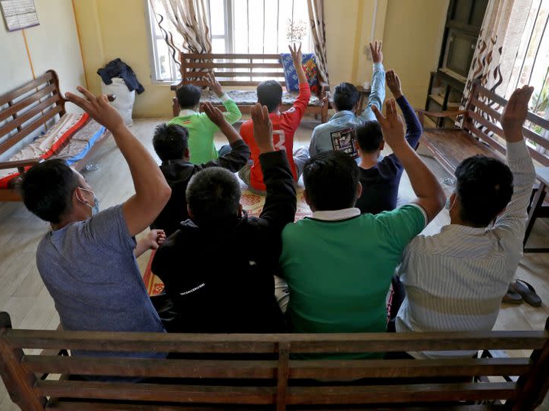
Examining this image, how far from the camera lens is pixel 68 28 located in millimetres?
4675

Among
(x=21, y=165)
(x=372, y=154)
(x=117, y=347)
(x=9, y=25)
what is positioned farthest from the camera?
(x=9, y=25)

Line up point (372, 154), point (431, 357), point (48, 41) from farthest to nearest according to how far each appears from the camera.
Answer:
point (48, 41)
point (372, 154)
point (431, 357)

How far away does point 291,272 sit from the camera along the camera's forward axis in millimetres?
1265

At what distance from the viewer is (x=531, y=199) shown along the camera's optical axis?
9.70 feet

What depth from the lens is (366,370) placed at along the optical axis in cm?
106

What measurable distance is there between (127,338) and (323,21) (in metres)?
4.82

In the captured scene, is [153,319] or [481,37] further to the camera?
[481,37]

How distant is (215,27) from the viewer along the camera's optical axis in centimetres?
516

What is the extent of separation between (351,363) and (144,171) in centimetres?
75

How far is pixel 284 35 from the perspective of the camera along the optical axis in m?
5.21

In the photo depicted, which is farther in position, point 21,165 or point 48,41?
point 48,41

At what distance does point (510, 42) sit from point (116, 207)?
3.96m

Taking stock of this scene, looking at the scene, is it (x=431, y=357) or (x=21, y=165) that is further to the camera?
(x=21, y=165)

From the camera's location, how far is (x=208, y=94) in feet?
16.3

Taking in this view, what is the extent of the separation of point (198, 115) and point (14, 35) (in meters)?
2.12

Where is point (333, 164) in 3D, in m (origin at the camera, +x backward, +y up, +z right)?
(-1.26, 0.13, 0.18)

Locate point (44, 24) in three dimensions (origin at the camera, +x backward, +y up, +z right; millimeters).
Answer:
(-4175, 1824, -2314)

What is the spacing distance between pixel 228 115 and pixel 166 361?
2.24m

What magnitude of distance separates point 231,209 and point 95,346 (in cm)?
54

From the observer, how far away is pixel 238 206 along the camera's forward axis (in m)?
1.37

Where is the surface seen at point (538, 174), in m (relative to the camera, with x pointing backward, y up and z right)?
(-2.59, 0.19, 1.67)

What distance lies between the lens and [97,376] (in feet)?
4.24
